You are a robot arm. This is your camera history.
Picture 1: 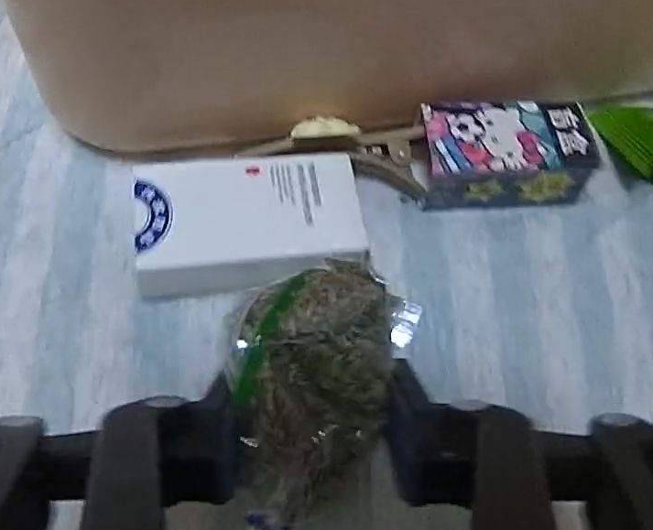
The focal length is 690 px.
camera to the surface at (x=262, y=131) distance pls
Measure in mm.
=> 185 millimeters.
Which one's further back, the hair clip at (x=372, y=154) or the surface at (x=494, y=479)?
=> The hair clip at (x=372, y=154).
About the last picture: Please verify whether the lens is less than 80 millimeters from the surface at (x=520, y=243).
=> No.
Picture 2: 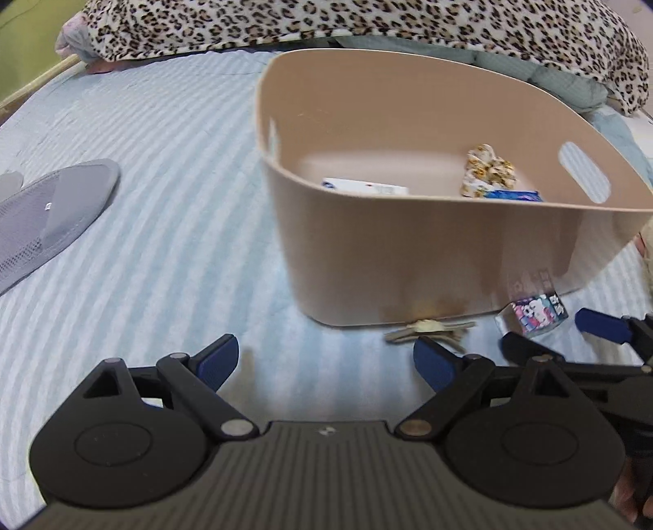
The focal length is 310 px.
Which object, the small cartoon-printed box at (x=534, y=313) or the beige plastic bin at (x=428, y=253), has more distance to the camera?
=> The small cartoon-printed box.
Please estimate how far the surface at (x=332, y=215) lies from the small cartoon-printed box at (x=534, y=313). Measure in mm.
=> 158 millimeters.
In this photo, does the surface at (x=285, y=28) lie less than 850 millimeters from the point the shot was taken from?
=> Yes.
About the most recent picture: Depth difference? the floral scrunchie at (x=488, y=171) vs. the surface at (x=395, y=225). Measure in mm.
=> 173 millimeters.
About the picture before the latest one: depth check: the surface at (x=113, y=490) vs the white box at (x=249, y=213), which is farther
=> The white box at (x=249, y=213).
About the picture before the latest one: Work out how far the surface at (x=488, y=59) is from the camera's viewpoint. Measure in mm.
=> 176 millimeters.
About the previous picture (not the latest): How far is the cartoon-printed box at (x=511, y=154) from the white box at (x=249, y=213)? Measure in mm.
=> 71 millimeters.
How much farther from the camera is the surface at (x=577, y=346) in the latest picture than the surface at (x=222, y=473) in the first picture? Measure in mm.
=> 73 millimeters.
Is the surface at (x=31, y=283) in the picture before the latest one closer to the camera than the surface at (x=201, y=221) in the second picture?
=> Yes.
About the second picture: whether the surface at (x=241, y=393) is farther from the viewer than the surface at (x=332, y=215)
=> Yes.
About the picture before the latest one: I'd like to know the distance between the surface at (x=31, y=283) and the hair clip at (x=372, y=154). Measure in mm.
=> 99 millimeters.
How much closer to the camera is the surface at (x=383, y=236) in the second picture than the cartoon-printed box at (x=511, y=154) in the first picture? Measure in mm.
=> 70 millimeters.
